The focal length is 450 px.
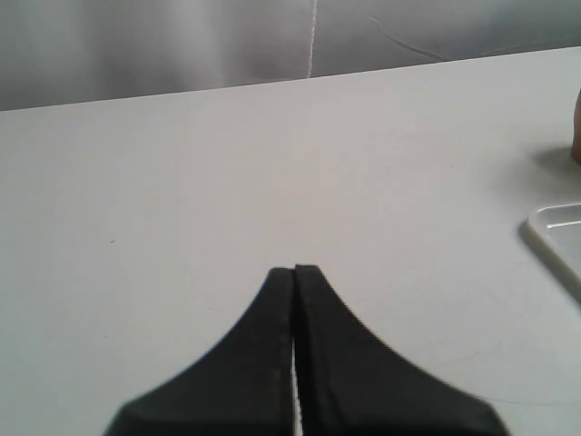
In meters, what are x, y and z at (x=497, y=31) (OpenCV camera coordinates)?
(0.329, -0.263, 0.714)

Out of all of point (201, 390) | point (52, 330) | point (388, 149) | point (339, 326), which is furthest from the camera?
point (388, 149)

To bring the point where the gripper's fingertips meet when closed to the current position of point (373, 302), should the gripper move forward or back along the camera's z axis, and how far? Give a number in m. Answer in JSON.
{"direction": "forward", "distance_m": 0.217}

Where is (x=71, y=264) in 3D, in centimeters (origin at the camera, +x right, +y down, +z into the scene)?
(-20.0, 6.2, 41.5)

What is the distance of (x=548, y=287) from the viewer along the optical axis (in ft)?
1.13

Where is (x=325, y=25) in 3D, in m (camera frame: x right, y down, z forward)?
(0.053, -0.247, 0.646)

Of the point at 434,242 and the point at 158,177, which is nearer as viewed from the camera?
the point at 434,242

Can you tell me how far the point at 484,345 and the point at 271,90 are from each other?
430 millimetres

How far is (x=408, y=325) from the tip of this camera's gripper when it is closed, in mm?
226

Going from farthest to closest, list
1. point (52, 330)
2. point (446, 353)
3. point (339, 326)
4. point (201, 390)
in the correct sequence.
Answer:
point (52, 330), point (446, 353), point (339, 326), point (201, 390)

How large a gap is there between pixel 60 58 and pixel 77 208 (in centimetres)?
28.3

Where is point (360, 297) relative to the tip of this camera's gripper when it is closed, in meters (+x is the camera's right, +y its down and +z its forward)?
(0.053, 0.044, 0.222)

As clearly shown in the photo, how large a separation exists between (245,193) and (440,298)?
0.690 ft

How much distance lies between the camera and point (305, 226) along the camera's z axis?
0.41 m

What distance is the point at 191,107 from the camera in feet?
1.97

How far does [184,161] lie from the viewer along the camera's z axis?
0.51 meters

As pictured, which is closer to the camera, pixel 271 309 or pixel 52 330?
pixel 271 309

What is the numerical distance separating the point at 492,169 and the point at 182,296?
0.32 m

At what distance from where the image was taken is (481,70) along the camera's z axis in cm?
62.5

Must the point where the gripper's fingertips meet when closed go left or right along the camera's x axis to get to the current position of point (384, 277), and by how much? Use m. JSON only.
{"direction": "right", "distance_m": 0.074}

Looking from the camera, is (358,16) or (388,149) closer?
(388,149)

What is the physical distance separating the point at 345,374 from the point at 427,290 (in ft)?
0.97

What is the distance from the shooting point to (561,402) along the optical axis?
286 mm

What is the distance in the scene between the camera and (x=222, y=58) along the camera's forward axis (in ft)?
2.13

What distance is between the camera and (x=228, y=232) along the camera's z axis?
0.41m

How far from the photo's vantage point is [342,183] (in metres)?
0.45

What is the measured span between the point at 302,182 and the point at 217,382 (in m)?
0.40
